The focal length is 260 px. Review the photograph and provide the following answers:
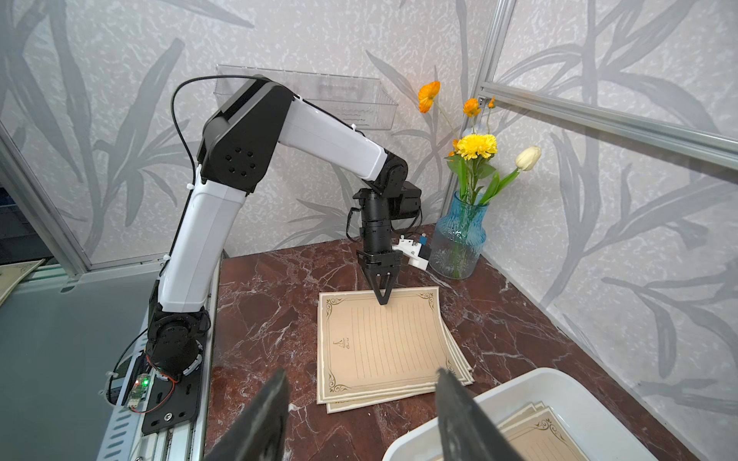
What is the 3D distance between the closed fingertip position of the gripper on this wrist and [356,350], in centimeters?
43.3

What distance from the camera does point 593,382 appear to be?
48.3 cm

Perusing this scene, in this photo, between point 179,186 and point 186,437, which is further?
point 179,186

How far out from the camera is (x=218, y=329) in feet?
1.695

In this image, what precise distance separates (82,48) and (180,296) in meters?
0.442

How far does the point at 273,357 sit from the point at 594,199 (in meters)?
0.687

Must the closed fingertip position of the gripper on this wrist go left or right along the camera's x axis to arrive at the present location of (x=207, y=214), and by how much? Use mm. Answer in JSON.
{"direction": "left", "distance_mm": 188}

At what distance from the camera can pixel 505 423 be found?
16.36 inches

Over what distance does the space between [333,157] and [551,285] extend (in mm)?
601

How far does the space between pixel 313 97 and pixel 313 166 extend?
0.521 feet

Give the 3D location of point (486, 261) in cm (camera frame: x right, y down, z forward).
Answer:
(35.9, 7.7, 73.8)

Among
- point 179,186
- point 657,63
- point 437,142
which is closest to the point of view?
point 657,63

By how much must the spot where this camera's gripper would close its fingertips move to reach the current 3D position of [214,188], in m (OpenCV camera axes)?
(-0.172, -0.098, 0.208)

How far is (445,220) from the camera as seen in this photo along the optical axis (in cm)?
64.7

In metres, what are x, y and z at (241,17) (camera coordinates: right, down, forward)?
(-0.224, -0.375, 0.485)

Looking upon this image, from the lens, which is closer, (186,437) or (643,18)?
(186,437)

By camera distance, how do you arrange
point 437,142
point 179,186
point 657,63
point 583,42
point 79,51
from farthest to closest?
point 437,142 > point 179,186 > point 583,42 > point 79,51 > point 657,63

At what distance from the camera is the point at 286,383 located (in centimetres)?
9.0

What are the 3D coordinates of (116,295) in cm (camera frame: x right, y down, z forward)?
(-52.9, 12.8, 56.1)

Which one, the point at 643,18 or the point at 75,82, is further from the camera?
the point at 75,82

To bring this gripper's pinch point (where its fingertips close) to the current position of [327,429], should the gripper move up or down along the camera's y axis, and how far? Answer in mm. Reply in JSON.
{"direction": "down", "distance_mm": 231}

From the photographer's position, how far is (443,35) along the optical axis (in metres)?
0.618

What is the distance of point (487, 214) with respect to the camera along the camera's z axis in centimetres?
76.6

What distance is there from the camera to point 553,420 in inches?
16.68

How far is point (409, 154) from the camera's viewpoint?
0.760 meters

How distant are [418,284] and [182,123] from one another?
62.4 centimetres

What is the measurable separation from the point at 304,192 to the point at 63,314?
544 millimetres
